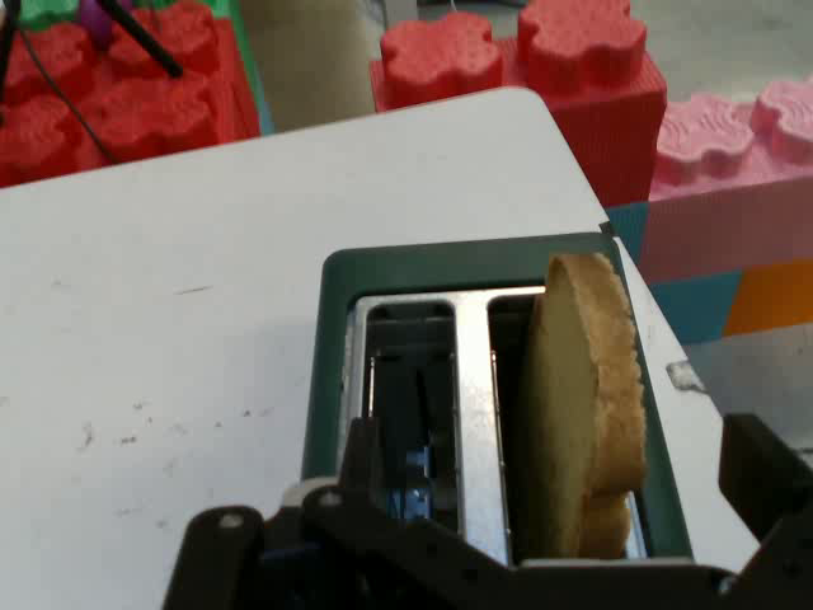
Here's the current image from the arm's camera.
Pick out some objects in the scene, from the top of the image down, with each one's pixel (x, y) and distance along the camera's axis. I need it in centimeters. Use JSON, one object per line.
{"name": "purple object", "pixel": [95, 34], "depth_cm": 94.3}
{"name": "pink foam block", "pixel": [456, 54], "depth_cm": 80.5}
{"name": "red foam block", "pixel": [588, 61], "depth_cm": 79.5}
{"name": "red foam block", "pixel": [132, 106], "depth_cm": 83.7}
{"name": "pink foam block", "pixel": [732, 186], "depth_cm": 89.5}
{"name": "blue foam block", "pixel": [629, 223], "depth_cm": 91.3}
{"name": "orange foam block", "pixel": [766, 298], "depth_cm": 105.5}
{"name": "blue foam block", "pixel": [698, 309], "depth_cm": 105.2}
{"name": "bread slice", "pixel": [579, 430], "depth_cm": 22.8}

